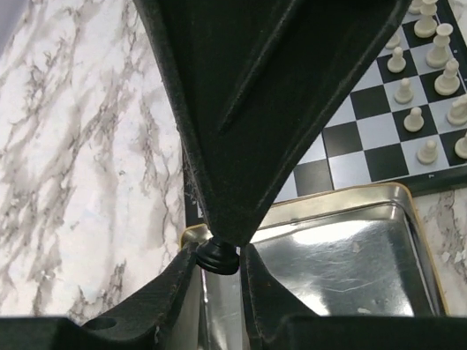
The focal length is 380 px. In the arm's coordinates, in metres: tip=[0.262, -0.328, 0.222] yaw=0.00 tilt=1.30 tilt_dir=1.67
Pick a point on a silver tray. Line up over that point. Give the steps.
Silver tray: at (338, 240)
Where the gripper would land: (304, 315)
Error right in the image: about 0.035 m
Error up in the image: about 0.061 m
Image right, in the arm's axes = (cos(yaw), sin(yaw)) = (cos(0.00), sin(0.00)) = (1.000, 0.000)
Image up, in the arm's axes = (-sin(yaw), cos(yaw)) = (0.000, 1.000)
Move = error right * image right + error up * image up = 0.035 * (1.000, 0.000) + 0.061 * (0.000, 1.000) = (0.035, 0.061) m
New position = tip + move = (0.262, -0.328) + (0.035, 0.061) = (0.297, -0.267) m
Length of the move = sqrt(0.035^2 + 0.061^2) = 0.070 m
Lined up before moving (within 0.02 m)? 0.070 >= 0.02, so no
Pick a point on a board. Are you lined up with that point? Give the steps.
Board: at (361, 152)
Where the gripper would land: (304, 315)
Error right in the image: about 0.065 m
Error up in the image: about 0.136 m
Image right, in the arm's axes = (cos(yaw), sin(yaw)) = (cos(0.00), sin(0.00)) = (1.000, 0.000)
Image up, in the arm's axes = (-sin(yaw), cos(yaw)) = (0.000, 1.000)
Move = error right * image right + error up * image up = 0.065 * (1.000, 0.000) + 0.136 * (0.000, 1.000) = (0.065, 0.136) m
New position = tip + move = (0.262, -0.328) + (0.065, 0.136) = (0.327, -0.192) m
Length of the move = sqrt(0.065^2 + 0.136^2) = 0.151 m
Lined up (within 0.02 m)? 0.151 >= 0.02, so no
